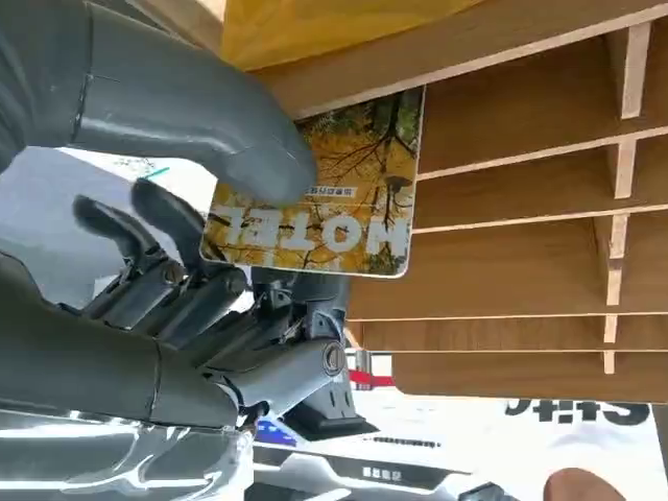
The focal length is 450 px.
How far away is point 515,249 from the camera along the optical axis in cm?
18.6

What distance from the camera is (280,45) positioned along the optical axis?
0.132 meters

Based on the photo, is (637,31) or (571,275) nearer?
(637,31)

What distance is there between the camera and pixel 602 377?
203mm

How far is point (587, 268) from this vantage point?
0.569ft

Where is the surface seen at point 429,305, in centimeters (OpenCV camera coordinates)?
(3.9, 2.3, 19.1)

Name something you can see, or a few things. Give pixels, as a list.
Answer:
- yellow card (331, 205)

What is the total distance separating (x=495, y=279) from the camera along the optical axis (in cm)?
18.5

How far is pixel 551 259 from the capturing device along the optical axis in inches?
7.06

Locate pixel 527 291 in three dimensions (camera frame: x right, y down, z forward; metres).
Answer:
(0.074, 0.016, 0.178)

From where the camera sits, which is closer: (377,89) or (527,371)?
(377,89)

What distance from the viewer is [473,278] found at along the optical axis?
7.41 inches

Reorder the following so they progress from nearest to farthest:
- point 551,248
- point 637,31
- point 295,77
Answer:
1. point 637,31
2. point 295,77
3. point 551,248

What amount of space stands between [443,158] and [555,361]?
0.425 ft

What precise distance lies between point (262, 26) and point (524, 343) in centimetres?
15.9

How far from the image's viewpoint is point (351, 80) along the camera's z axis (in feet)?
0.401
